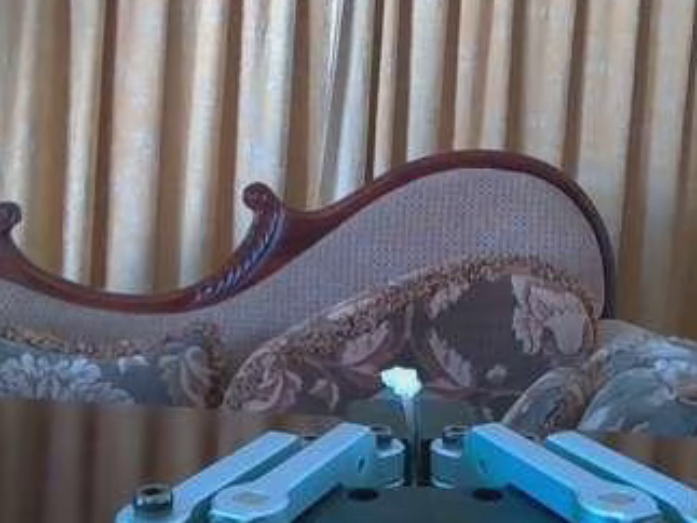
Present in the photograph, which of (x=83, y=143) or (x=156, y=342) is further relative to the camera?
(x=83, y=143)

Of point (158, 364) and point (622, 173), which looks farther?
point (622, 173)

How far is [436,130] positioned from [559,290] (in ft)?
3.065

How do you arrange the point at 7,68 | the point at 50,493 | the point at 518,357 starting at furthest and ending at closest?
1. the point at 7,68
2. the point at 518,357
3. the point at 50,493

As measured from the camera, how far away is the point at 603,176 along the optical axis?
8.033ft

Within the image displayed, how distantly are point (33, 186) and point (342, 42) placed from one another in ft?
3.147

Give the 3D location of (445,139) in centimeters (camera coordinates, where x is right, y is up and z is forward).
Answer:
(28.6, 35.9, 245.8)

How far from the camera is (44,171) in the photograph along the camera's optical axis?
7.833 feet

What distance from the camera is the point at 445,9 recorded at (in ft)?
7.894

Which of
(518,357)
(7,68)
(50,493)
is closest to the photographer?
(50,493)

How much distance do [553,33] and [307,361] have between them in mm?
1345

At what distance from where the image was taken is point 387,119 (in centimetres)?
241.9

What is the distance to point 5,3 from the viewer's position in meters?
2.338

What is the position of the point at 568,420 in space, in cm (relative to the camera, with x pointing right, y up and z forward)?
(34.3, -24.6, 131.8)

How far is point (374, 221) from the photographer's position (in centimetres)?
187.2

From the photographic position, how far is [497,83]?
2415 millimetres

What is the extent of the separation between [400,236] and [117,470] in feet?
4.331

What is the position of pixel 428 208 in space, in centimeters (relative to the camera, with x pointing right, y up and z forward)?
(17.7, 11.8, 185.7)

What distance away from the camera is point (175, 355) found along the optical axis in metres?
1.674

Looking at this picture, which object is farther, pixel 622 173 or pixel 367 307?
pixel 622 173

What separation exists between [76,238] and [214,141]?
1.560ft

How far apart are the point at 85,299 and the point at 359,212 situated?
2.072ft

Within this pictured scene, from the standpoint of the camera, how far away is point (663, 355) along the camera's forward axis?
150.7 centimetres
